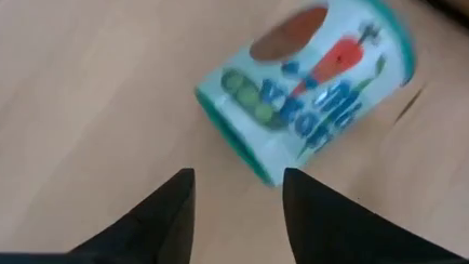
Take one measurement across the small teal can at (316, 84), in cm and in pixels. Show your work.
Real size ≈ 5.5 cm
Edges: (272, 29), (349, 125)
Size in pixels = sqrt((349 - 272)^2 + (125 - 29)^2) = 123 px
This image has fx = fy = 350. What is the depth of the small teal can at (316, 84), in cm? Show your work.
Distance from the camera = focal length * real size / size in pixels = 350 * 5.5 / 123 = 15.7 cm
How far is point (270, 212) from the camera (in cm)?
20.2
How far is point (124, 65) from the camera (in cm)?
20.9
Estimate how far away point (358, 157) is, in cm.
20.8
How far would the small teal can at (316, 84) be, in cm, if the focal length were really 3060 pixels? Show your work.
Distance from the camera = focal length * real size / size in pixels = 3060 * 5.5 / 123 = 136.8 cm
